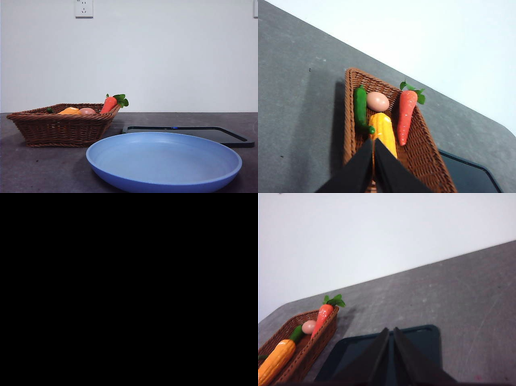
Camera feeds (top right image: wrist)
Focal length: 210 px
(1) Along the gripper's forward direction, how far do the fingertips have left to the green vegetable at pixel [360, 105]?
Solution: 28.1 cm
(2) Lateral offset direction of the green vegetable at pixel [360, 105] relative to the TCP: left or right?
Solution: Left
